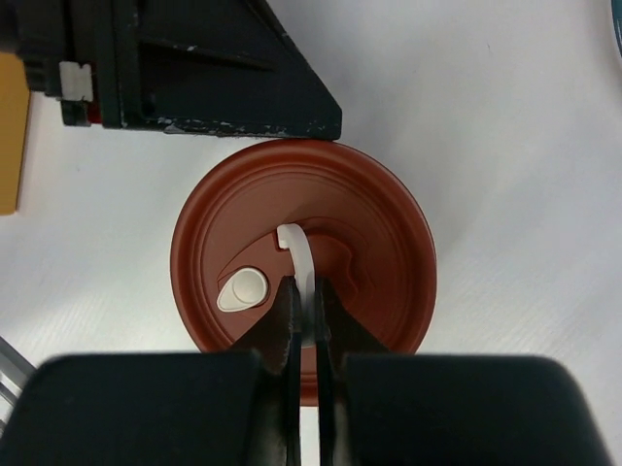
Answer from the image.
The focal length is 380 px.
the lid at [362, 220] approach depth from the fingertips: 16 mm
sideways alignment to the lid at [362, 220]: 20 mm right
